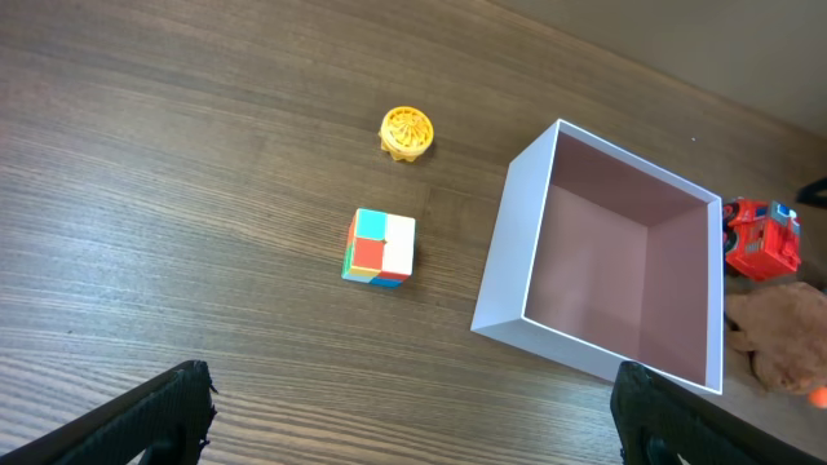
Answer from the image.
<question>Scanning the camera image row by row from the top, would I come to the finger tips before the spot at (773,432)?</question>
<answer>Yep.</answer>
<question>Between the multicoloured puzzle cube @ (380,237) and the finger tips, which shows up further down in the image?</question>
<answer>The finger tips are further down in the image.</answer>
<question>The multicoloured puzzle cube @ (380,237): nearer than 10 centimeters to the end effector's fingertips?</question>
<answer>Nope.</answer>
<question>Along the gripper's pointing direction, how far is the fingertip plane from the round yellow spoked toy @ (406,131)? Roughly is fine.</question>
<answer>Still 0.34 meters.</answer>
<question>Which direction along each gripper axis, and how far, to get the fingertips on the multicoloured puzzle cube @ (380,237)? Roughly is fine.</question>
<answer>You'd move 0.03 meters left, 0.08 meters down and 0.23 meters forward.</answer>
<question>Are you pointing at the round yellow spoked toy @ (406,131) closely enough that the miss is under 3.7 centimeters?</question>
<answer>Yep.</answer>
